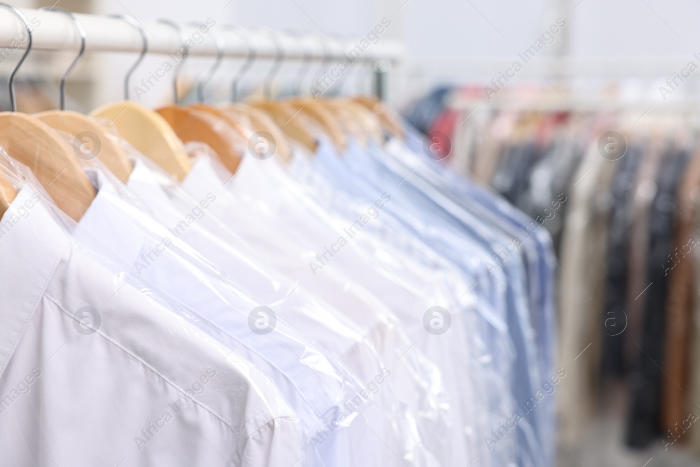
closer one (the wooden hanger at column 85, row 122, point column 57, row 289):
Point column 57, row 289
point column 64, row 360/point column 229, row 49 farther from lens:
Point column 229, row 49
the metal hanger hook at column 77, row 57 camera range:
87.0 cm
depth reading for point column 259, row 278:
80.4 cm
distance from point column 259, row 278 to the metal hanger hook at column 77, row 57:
26.8 cm
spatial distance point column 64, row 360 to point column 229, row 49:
46.3 cm
